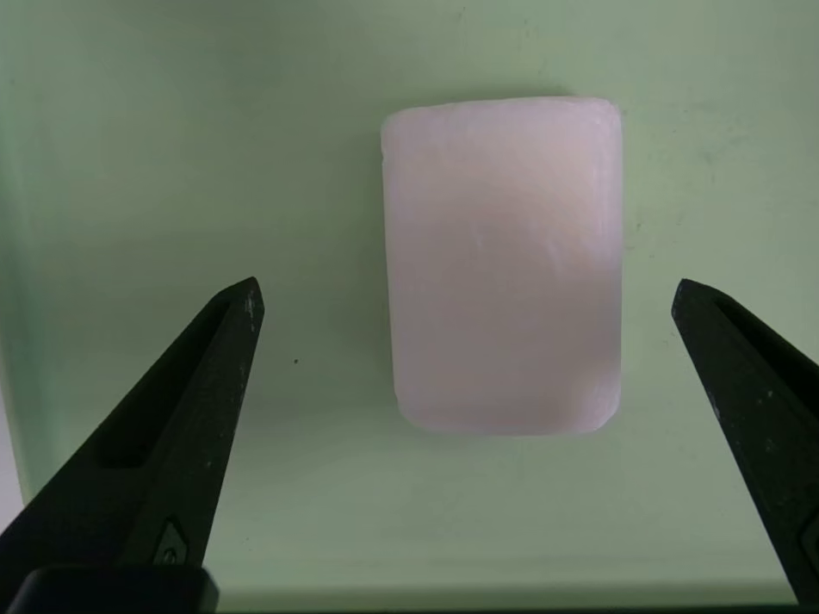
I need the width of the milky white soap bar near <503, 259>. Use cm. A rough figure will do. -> 6 cm
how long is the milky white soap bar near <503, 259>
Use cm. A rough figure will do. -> 9 cm
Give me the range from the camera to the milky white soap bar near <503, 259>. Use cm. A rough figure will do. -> 14 cm
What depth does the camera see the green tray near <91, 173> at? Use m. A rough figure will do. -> 0.17 m
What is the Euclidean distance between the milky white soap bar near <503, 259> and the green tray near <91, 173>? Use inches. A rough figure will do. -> 5 in
